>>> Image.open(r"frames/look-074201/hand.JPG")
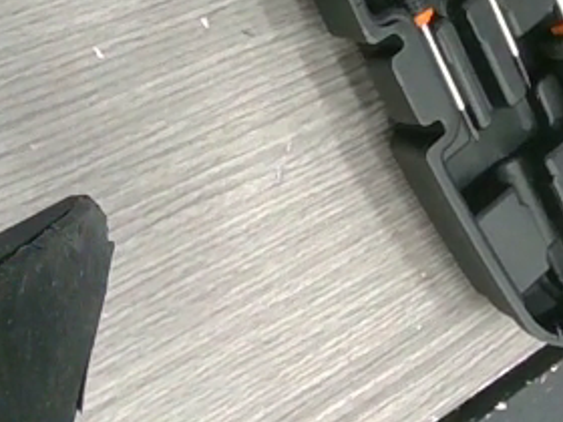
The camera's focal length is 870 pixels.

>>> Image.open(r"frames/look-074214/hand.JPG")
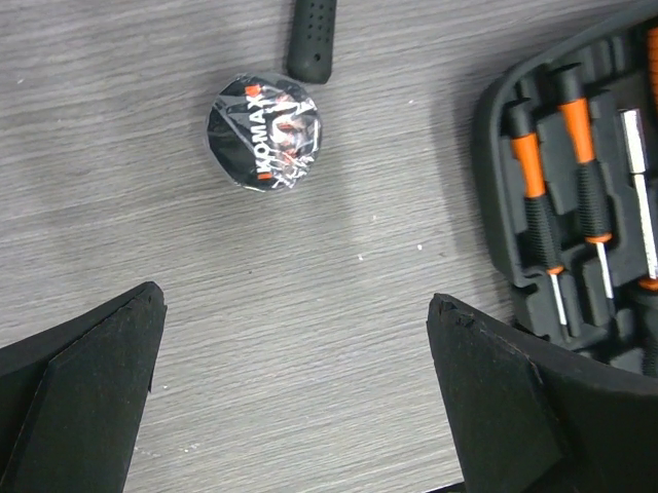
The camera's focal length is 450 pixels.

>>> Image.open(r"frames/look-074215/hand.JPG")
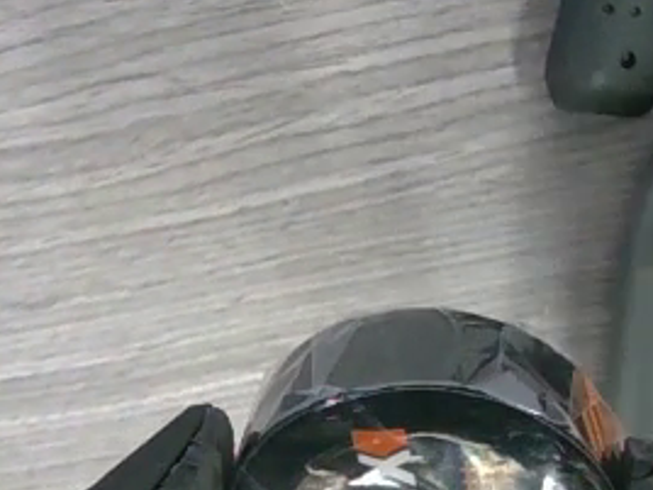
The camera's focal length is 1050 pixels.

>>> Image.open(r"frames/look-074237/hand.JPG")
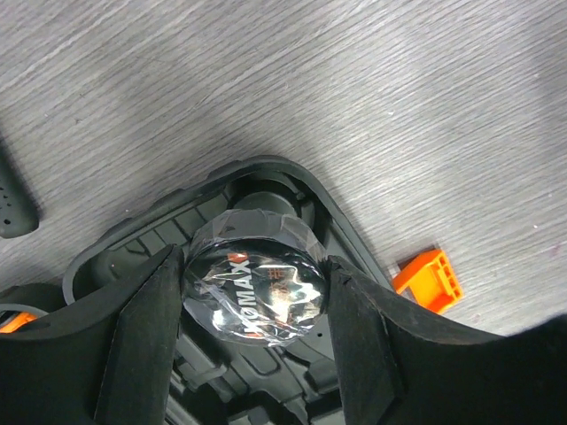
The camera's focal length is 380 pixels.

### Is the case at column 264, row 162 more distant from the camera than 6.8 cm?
yes

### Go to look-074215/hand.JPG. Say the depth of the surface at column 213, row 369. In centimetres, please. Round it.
22 cm

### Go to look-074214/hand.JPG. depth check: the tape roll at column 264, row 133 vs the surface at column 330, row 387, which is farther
the surface at column 330, row 387

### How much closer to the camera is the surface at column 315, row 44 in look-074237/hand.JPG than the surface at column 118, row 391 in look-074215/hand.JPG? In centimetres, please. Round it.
5 cm

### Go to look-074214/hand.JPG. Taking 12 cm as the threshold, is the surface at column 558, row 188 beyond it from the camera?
yes

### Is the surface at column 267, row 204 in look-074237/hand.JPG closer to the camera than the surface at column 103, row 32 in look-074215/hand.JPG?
yes

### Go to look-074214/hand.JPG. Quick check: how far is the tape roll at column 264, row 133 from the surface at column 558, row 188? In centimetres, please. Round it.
15 cm

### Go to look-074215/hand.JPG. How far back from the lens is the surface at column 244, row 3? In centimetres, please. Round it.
20 cm

